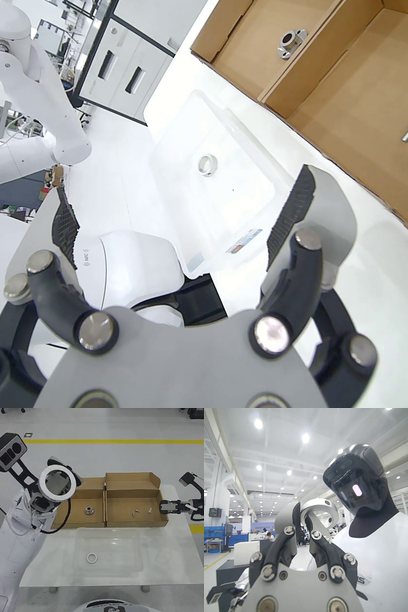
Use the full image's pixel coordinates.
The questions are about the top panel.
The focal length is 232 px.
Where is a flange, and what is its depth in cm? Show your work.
Pixel: (290, 43)
Endpoints: (279, 55), (300, 29)
Size in pixels = sqrt((300 - 279)^2 + (55 - 29)^2) = 33 px
Actual size ≈ 5.5 cm
Depth = focal length * actual size / size in pixels = 232 * 5.5 / 33 = 38.7 cm
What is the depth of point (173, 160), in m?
0.642
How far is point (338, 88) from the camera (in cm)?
32.5
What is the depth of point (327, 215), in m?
0.077
